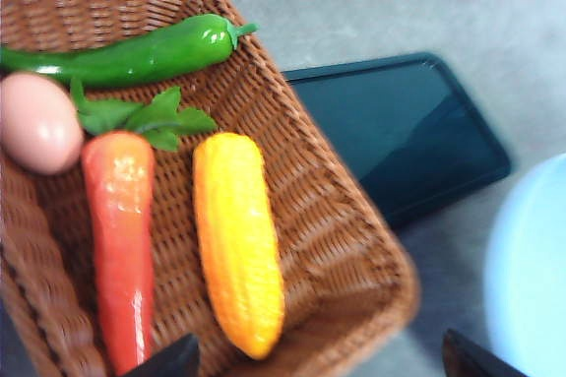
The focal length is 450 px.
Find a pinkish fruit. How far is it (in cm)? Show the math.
Position in the image: (38, 120)
Edge pixels: (42, 76), (42, 173)
Span in the image = 173 - 76 = 97 px
Real span ~ 5.5 cm
Distance = focal length * real span / span in the image = 450 * 5.5 / 97 = 25.5 cm
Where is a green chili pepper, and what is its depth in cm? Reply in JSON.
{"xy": [139, 59], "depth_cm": 29.6}
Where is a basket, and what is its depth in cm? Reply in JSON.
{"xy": [340, 260], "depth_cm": 29.9}
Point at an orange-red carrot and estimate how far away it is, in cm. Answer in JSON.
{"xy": [121, 247], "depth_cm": 24.0}
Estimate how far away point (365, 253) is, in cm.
28.9
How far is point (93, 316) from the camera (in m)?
0.24
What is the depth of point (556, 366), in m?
0.31
